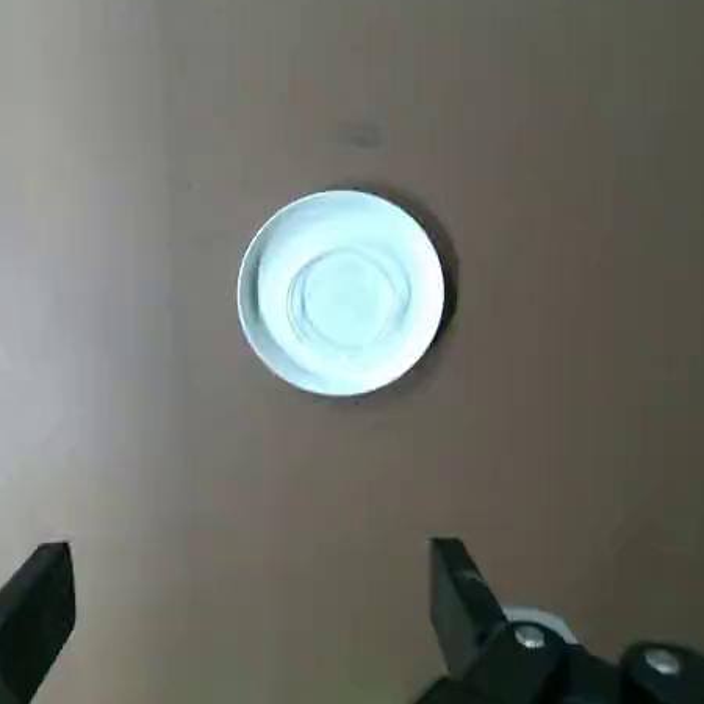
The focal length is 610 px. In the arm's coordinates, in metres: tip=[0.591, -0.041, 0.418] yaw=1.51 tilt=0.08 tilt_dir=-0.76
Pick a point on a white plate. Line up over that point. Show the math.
White plate: at (341, 279)
Going straight down, the gripper lands at: (306, 312)
Gap right in the picture ≈ 0.033 m
Gap up in the picture ≈ 0.030 m
Picture right, in the arm's axes = (cos(yaw), sin(yaw)) = (cos(1.51), sin(1.51)) = (0.061, 0.998)
Picture up, in the arm's axes = (-sin(yaw), cos(yaw)) = (-0.998, 0.061)
Move = gap right * picture right + gap up * picture up = 0.033 * (0.061, 0.998) + 0.030 * (-0.998, 0.061) = (-0.028, 0.035) m
New position = tip + move = (0.591, -0.041) + (-0.028, 0.035) = (0.563, -0.006) m
Distance to move = sqrt((-0.028)^2 + 0.035^2) = 0.045 m
Lined up already (within 0.02 m)? 0.045 >= 0.02, so no
